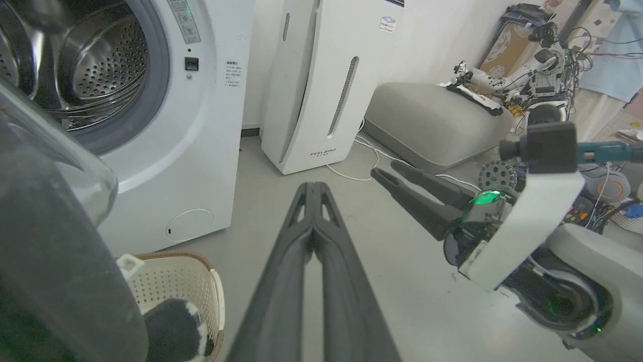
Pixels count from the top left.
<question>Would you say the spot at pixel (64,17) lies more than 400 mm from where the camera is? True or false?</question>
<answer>true</answer>
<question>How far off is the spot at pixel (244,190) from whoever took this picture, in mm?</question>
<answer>898</answer>
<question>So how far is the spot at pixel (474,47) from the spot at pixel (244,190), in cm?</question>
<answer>184.9</answer>
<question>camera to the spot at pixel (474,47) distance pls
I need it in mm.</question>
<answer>1674</answer>
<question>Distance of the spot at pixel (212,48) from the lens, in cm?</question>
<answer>41.3</answer>
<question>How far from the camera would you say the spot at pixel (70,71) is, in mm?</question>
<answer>574</answer>
